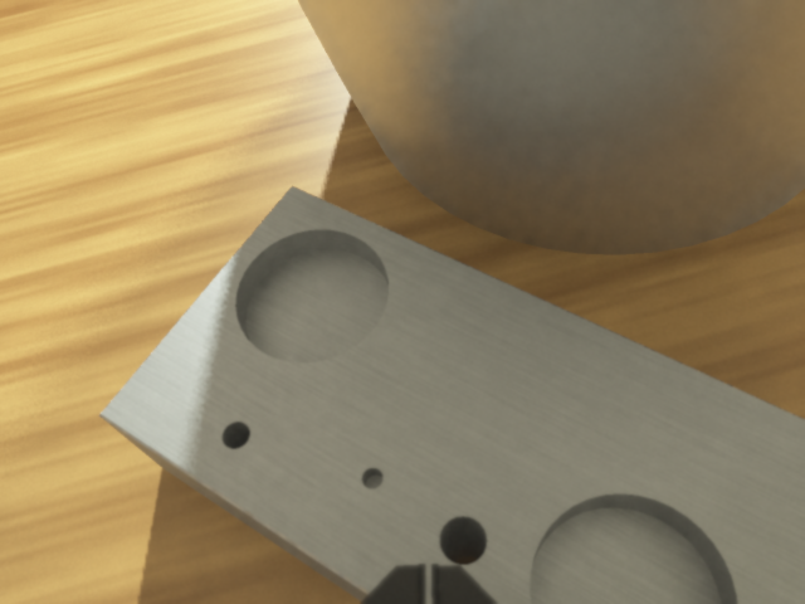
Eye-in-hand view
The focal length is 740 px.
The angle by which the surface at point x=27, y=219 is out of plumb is 90 degrees.
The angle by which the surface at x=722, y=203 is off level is 77 degrees.
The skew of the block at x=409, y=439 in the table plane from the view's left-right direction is 32 degrees.
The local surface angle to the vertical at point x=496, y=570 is 90 degrees.
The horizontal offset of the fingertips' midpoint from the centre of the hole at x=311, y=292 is 0.068 m.
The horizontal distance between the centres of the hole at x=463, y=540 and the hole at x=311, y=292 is 0.062 m.
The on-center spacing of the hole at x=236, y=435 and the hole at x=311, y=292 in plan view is 0.035 m.
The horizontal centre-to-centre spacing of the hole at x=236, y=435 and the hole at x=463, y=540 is 0.049 m.
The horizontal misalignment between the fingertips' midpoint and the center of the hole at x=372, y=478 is 0.024 m.
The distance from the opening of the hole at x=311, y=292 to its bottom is 0.008 m.
